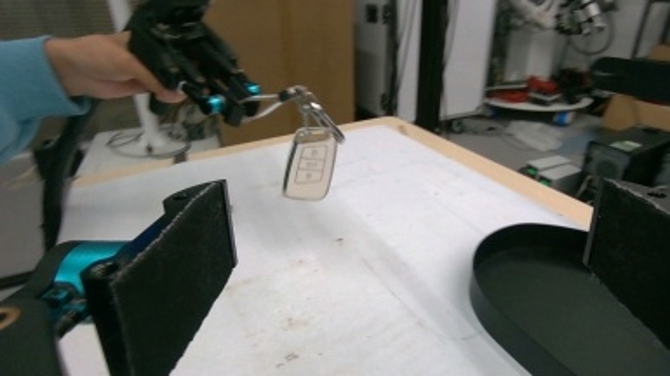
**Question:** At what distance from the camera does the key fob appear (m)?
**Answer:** 0.313 meters

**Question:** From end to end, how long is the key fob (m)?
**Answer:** 0.060 meters

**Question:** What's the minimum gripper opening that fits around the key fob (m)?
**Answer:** 0.036 meters

